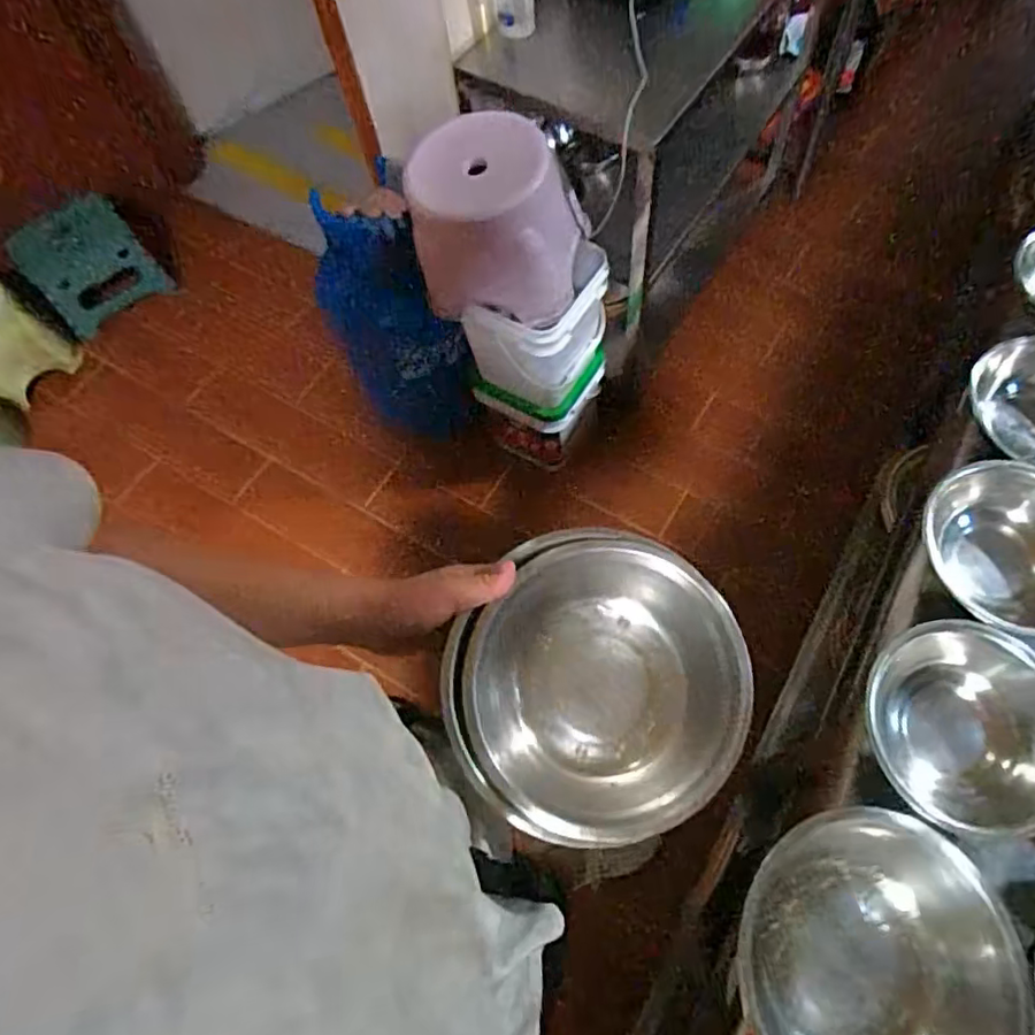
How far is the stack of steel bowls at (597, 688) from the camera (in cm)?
59.3
